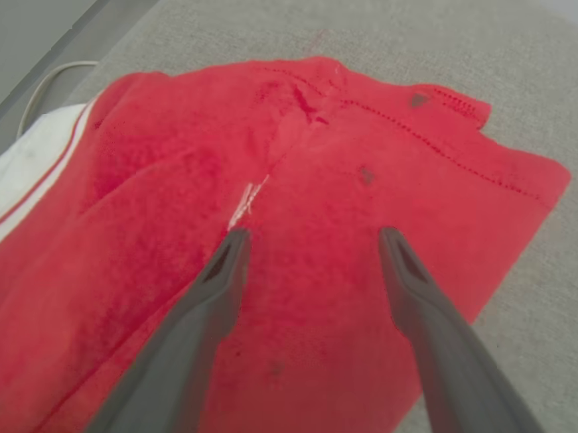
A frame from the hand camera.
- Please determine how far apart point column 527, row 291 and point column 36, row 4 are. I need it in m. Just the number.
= 0.659
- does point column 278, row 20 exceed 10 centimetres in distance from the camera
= yep
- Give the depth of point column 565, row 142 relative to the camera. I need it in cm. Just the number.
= 21.0
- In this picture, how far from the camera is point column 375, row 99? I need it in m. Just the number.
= 0.167
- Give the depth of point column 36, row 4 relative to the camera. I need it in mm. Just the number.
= 464
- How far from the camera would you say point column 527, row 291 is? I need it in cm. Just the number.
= 17.2
